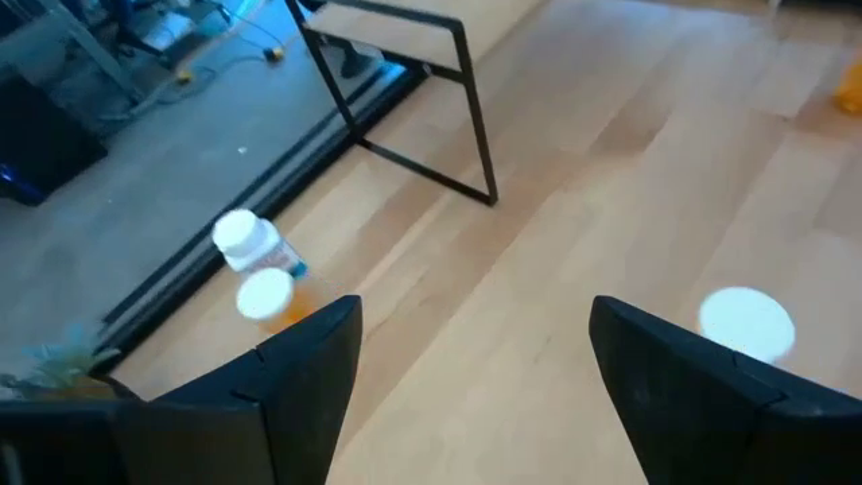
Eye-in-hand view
the white bottle seen at (256, 249) left or right of hand ... Left.
the white cap seen at (264, 295) left/right of gripper ... Left.
fingertip plane to the white bottle seen at (256, 249) ... 25.1 centimeters.
range to the white cap seen at (264, 295) ... 34.0 centimeters.
